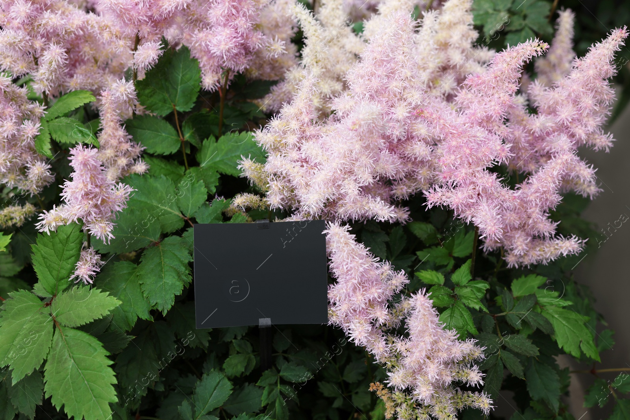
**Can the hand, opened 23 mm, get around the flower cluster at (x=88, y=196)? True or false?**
false

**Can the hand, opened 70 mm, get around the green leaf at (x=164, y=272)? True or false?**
true

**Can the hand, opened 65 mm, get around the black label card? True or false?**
false

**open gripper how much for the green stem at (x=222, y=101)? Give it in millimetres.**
It measures about 4 mm.

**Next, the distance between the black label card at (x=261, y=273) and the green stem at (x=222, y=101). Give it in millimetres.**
Estimated: 175 mm.

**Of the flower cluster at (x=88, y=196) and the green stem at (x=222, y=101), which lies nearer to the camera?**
The flower cluster is closer to the camera.

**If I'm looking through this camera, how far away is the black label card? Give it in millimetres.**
Roughly 409 mm from the viewpoint.

